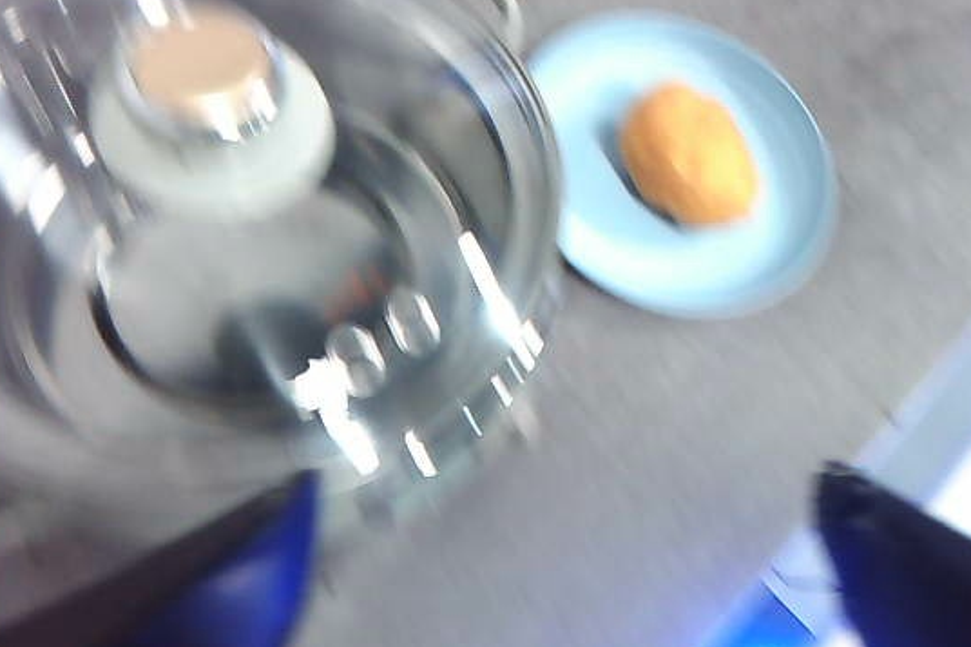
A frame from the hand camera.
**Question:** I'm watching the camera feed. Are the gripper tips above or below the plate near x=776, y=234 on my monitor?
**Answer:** below

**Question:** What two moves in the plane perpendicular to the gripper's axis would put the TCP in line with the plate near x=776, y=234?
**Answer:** right by 4.9 inches, then down by 2.0 inches

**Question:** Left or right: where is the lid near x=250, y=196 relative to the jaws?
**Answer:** left

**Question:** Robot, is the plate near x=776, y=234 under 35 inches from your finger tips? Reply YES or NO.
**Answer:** YES

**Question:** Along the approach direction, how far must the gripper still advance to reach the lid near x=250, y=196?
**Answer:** approximately 5.7 inches

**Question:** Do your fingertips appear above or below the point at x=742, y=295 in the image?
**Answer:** below

